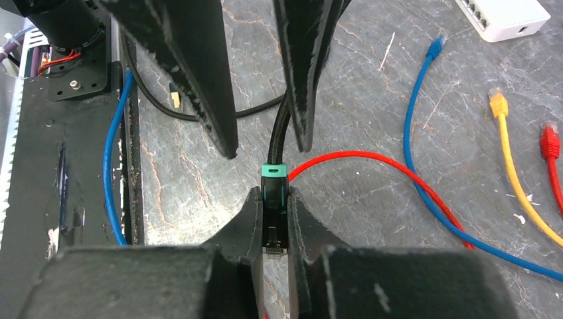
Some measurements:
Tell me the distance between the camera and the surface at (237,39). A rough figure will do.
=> 376 millimeters.
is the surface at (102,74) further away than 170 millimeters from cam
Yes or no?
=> Yes.
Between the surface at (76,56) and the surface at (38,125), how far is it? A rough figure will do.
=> 97 millimeters.
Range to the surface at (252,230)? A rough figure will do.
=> 89 millimeters.
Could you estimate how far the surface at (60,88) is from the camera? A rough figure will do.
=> 340 millimeters.
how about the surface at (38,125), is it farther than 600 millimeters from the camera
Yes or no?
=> No.
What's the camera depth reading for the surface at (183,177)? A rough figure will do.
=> 297 millimeters.
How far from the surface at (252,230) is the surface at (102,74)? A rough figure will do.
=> 352 millimeters.
